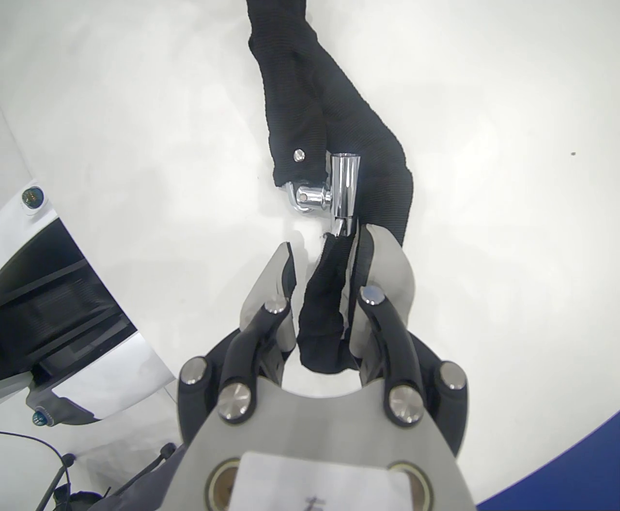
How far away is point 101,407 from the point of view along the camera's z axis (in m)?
0.53

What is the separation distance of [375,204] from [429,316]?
9.1cm

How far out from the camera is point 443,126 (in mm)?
147

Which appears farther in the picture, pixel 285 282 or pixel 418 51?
pixel 418 51

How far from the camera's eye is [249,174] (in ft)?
0.51

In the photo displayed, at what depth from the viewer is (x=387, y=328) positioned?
0.252 ft

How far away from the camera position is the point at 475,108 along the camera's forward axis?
0.476 feet

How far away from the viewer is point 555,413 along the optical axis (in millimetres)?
168

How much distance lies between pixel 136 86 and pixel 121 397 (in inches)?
27.72

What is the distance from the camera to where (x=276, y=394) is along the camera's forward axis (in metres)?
0.06

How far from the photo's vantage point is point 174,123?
0.498ft

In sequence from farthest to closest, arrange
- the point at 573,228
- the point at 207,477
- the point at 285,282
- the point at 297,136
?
1. the point at 573,228
2. the point at 297,136
3. the point at 285,282
4. the point at 207,477

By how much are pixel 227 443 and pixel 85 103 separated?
233 millimetres

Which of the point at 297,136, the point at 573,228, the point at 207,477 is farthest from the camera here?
the point at 573,228

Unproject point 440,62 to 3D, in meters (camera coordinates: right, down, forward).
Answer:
(0.079, -0.119, 0.142)

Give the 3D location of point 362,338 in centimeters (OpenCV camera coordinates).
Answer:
(1.7, 3.3, 8.6)

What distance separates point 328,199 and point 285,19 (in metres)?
0.10

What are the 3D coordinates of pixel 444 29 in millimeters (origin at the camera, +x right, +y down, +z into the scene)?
(82, -141, 140)

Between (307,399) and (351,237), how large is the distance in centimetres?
9.0

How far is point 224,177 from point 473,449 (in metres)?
0.28

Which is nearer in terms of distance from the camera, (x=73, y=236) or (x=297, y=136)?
(x=297, y=136)

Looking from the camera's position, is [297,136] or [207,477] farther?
[297,136]

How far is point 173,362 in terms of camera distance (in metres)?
0.17
